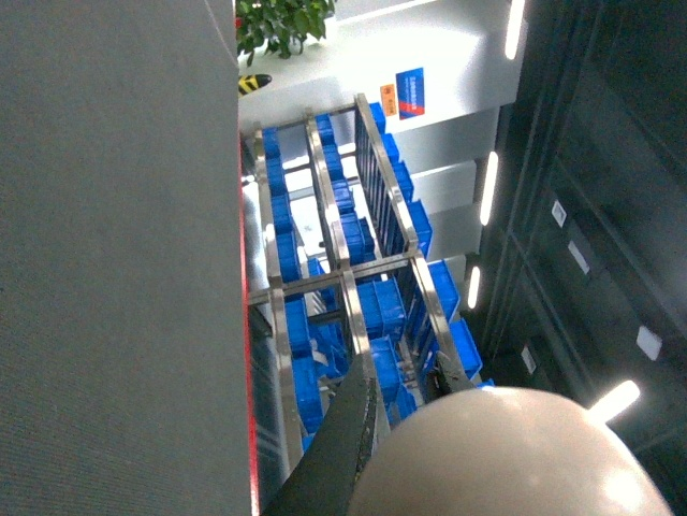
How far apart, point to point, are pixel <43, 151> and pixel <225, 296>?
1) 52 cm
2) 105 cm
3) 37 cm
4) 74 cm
3) 37 cm
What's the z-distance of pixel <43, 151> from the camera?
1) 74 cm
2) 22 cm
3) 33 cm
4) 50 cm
3) 33 cm
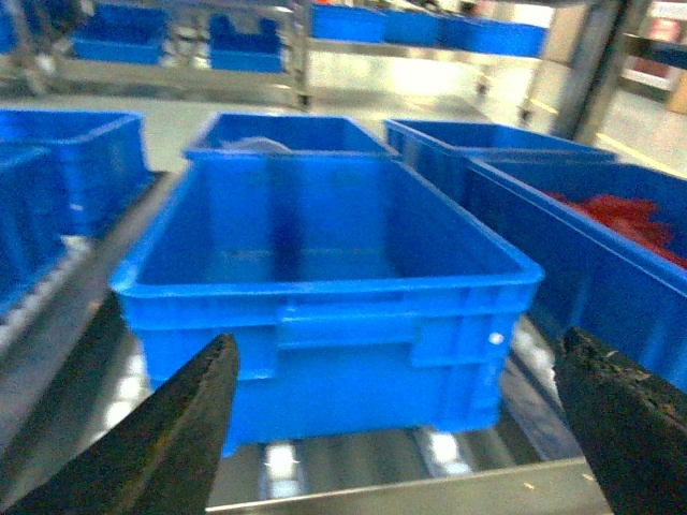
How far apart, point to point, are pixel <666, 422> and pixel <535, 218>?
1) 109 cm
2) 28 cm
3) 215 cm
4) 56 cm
4) 56 cm
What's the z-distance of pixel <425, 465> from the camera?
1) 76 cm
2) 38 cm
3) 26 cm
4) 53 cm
2) 38 cm
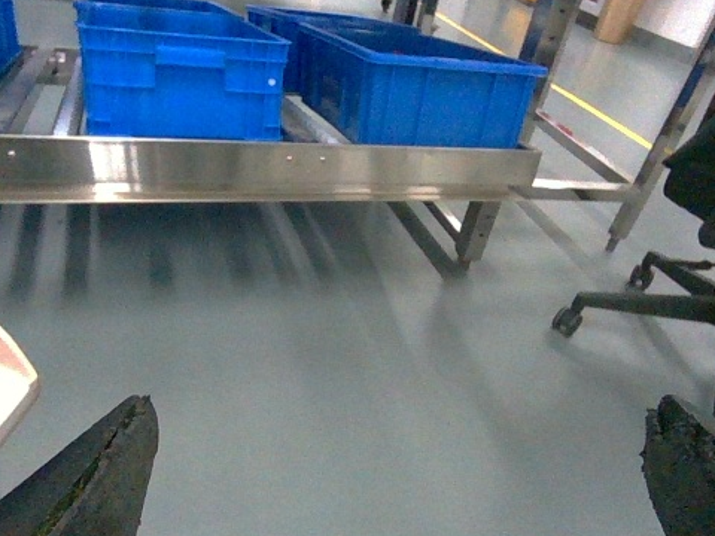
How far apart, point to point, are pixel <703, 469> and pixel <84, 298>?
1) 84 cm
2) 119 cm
2) 119 cm
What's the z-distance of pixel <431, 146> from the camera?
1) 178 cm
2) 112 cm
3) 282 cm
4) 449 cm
2) 112 cm
